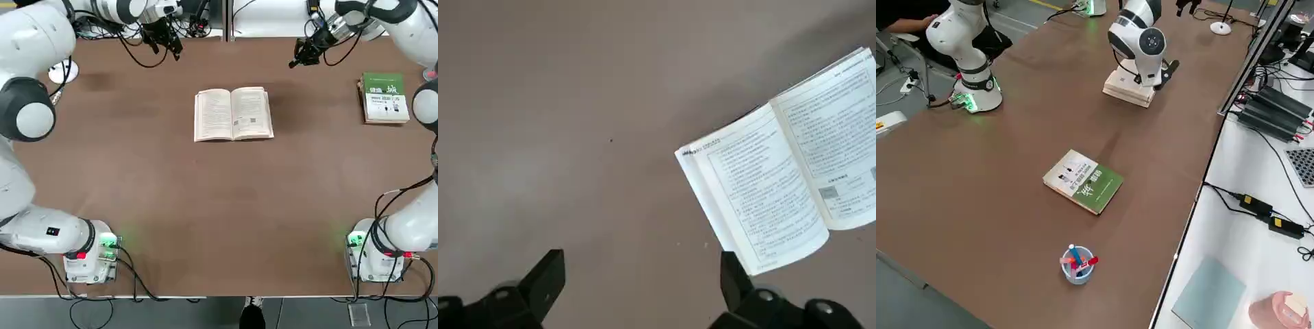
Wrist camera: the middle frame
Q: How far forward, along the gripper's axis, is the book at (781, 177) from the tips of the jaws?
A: About 0.241 metres along the axis.
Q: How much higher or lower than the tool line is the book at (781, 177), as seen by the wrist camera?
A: Looks like 0.006 metres up.
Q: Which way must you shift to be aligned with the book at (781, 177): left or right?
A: From what I can see, right.
